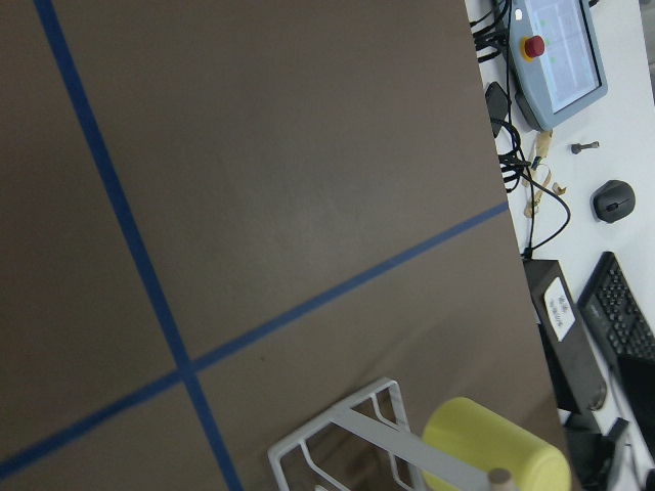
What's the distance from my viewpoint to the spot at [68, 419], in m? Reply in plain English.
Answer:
Approximately 0.297 metres.
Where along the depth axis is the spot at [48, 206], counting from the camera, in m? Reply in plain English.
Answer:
Around 0.291 metres.
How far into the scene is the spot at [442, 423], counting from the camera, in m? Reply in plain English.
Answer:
Somewhere near 0.358 metres.
